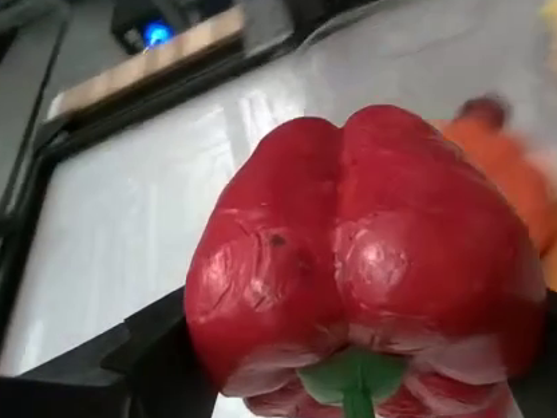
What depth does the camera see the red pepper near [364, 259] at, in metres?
Approximately 0.067m.
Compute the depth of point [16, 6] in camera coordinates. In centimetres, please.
Close to 399.0cm.
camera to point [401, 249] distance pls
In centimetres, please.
Approximately 6.5cm.
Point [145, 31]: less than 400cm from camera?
yes
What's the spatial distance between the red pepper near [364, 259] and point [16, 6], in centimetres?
That's roughly 487.2cm.
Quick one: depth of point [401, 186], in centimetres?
It's about 7.3cm away.
